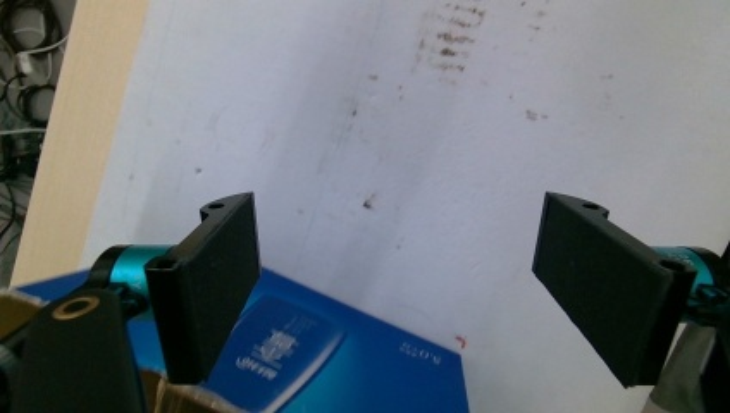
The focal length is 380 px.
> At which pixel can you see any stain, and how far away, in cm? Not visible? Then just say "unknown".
(448, 38), 29 cm
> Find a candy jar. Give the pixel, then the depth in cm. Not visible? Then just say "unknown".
unknown
